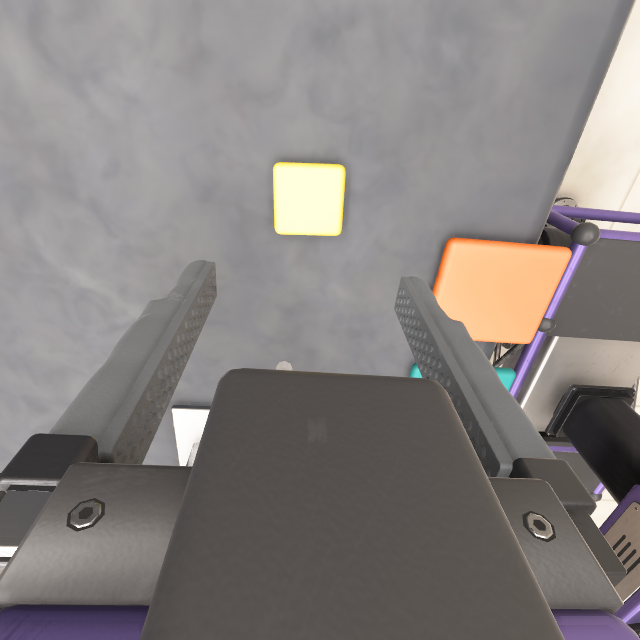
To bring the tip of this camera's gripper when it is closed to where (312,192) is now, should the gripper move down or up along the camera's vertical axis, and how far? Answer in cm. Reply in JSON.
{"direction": "up", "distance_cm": 7.3}

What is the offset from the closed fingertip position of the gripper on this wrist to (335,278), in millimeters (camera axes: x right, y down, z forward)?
(18, -19, 137)

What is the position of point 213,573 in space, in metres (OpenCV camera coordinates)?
(-0.008, 0.019, 0.029)

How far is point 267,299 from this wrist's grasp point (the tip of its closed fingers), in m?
0.151

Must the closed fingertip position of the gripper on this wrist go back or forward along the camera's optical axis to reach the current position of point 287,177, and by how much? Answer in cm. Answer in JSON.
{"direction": "forward", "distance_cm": 8.7}

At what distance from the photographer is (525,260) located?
0.289m

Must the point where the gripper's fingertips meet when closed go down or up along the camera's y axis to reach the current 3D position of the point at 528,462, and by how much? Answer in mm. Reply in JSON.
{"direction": "down", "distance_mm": 46}

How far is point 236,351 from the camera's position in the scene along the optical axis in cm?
34.0

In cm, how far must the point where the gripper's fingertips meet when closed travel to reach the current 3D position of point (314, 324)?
16.1

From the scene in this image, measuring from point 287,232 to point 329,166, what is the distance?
54 millimetres

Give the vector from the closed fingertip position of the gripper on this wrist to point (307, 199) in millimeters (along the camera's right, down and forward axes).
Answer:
(-4, -69, 95)

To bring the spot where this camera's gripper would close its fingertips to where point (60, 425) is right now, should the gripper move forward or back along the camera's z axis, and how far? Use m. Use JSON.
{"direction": "back", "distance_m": 0.090}

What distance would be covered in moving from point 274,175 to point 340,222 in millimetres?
56

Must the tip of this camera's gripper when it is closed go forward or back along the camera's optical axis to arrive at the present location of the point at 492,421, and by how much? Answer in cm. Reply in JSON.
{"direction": "back", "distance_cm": 7.6}

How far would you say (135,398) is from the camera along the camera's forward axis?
0.288 feet

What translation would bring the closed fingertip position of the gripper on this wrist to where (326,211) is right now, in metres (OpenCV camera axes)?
(0.010, -0.062, 0.099)

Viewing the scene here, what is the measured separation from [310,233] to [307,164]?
0.047 meters

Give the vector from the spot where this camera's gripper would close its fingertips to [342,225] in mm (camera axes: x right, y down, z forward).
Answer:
(22, -56, 115)

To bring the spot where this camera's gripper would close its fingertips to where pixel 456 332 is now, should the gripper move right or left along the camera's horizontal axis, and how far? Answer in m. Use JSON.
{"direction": "right", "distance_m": 0.051}

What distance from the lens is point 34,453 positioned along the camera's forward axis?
0.069m
